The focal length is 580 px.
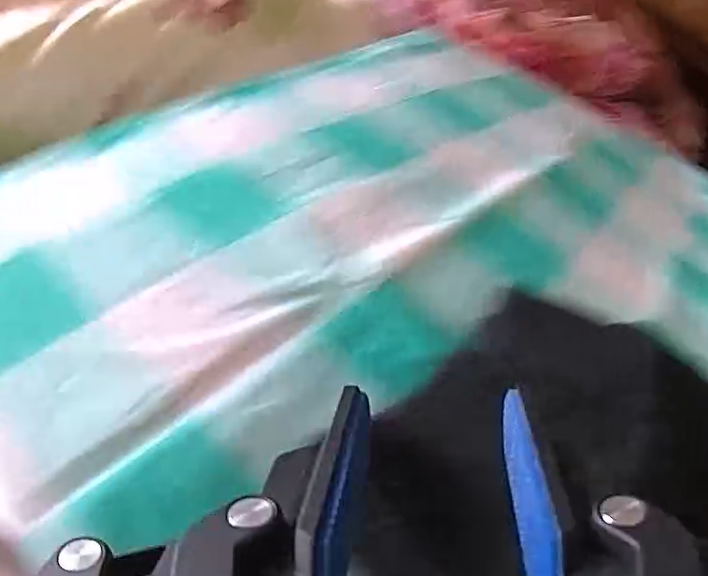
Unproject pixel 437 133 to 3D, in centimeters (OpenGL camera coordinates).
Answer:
(5.8, 11.0, -39.6)

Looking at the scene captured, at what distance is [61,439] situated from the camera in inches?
6.73

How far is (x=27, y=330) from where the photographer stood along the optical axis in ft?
0.650

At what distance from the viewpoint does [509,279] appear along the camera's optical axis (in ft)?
0.976

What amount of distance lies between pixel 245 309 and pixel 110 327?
56 millimetres

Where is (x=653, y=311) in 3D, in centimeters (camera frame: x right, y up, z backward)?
(18.1, -1.6, -31.8)

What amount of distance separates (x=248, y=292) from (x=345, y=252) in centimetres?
5.7

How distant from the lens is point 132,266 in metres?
0.236

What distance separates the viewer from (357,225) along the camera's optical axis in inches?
11.61

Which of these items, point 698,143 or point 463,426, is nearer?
point 463,426

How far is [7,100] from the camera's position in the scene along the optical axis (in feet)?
1.210

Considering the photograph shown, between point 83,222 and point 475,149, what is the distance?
265 mm

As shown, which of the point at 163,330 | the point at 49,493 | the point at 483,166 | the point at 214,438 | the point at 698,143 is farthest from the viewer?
the point at 698,143

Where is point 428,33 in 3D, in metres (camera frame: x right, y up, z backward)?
(0.075, 0.278, -0.586)

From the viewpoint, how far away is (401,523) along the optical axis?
0.171m

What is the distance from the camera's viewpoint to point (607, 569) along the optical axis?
2.61 inches

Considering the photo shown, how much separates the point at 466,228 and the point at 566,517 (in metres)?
0.253

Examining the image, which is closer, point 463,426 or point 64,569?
point 64,569

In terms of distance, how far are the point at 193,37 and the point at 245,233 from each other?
0.274m

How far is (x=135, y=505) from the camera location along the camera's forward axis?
16.2 cm

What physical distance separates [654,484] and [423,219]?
0.189 metres

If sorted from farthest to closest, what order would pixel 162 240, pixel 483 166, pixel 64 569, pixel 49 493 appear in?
1. pixel 483 166
2. pixel 162 240
3. pixel 49 493
4. pixel 64 569

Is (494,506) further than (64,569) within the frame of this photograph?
Yes
